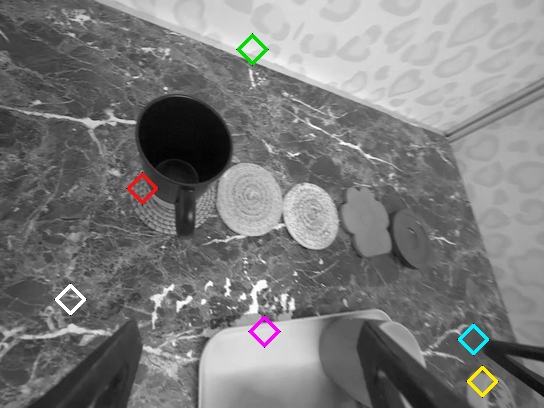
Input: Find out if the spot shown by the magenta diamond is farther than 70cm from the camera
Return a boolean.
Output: False
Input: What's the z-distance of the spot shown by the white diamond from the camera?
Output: Approximately 20.7cm.
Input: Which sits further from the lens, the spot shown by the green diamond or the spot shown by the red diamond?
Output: The spot shown by the green diamond.
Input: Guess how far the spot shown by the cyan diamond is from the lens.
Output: Approximately 49.1cm.
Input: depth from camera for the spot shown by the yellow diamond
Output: Approximately 43.9cm.
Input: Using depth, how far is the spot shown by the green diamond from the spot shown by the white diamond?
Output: Approximately 47.5cm.
